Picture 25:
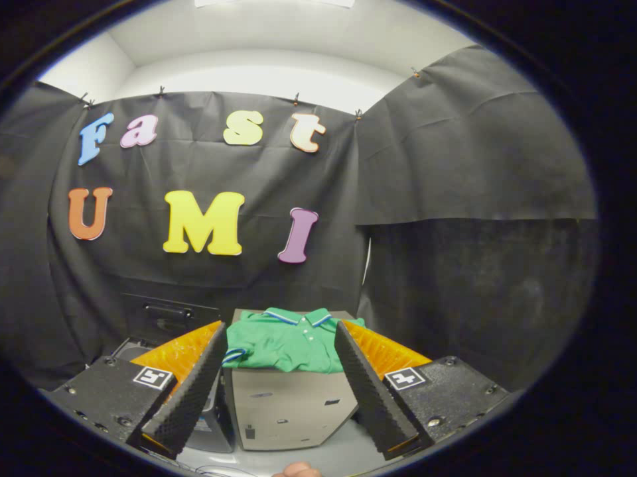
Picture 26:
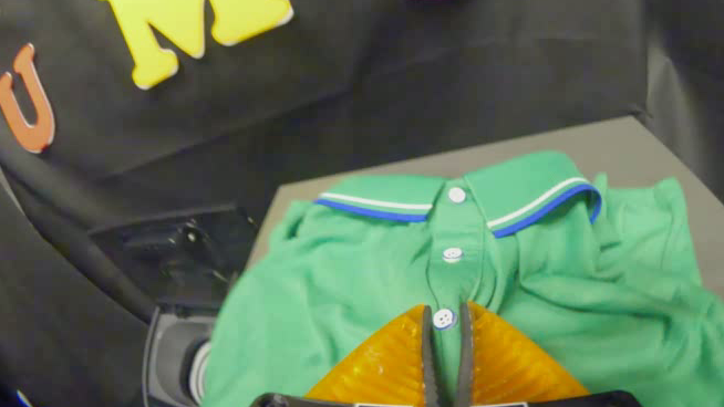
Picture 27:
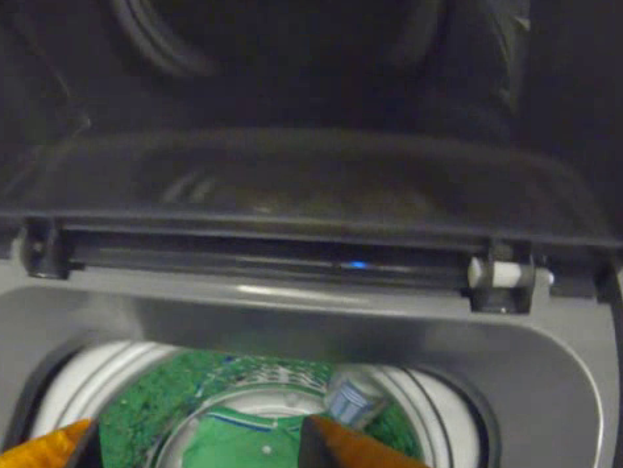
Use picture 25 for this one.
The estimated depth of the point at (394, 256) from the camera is 94 cm.
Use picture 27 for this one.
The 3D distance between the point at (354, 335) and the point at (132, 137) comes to 14 cm.
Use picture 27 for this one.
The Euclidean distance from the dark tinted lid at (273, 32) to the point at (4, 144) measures 15 cm.
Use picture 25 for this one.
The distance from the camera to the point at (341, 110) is 108 cm.
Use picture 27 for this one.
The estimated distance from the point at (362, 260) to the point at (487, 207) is 6 cm.
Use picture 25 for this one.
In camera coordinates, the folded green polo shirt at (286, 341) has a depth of 43 cm.
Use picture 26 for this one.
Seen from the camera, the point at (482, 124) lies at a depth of 64 cm.
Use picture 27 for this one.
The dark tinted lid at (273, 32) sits 13 cm from the camera.
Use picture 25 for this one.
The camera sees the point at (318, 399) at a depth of 38 cm.
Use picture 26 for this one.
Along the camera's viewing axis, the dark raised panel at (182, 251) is 47 cm out.
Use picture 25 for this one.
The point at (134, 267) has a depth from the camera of 70 cm.
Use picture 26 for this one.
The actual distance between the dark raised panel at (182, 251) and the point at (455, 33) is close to 59 cm.
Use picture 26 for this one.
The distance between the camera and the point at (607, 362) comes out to 10 cm.
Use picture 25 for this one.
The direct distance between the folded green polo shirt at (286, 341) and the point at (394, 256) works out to 68 cm.
